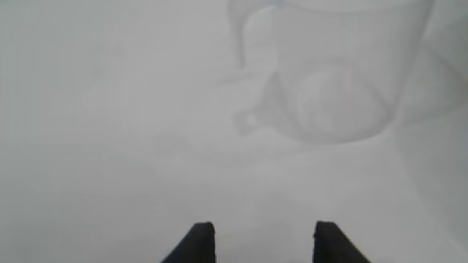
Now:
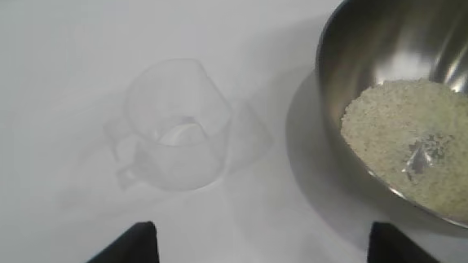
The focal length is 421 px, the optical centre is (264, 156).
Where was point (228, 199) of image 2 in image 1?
[401, 160]
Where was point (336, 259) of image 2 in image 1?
out of view
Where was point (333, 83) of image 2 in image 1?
out of view
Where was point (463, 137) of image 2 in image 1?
out of view
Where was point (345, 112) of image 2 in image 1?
out of view
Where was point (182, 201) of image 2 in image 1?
[326, 157]
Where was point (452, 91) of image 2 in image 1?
out of view
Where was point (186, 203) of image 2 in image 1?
[332, 160]
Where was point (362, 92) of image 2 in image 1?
out of view
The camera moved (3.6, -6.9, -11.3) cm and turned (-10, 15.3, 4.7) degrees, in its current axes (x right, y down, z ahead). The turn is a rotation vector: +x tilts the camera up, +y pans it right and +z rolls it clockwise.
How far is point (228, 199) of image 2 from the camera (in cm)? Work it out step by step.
Same point in image 1: (401, 160)
Lens distortion: small
Without the rotation = (401, 160) rotated by (10, -15.3, -4.7) degrees = (282, 81)
Shift in y = 81 − 199 = -118 px
Pixels from centre = 81 − 156 = -75 px
Depth = (focal length × move down − pixels from centre × move ahead) / shift = (421 × (-6.9) − (-75) × (-11.3)) / (-118) = (-2904.9 − 847.5) / (-118) = -3752.4 / (-118) = 31.8 cm
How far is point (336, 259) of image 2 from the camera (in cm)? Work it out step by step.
Same point in image 1: out of view, so can't triangulate
Depth by eye ≈ 30.4 cm
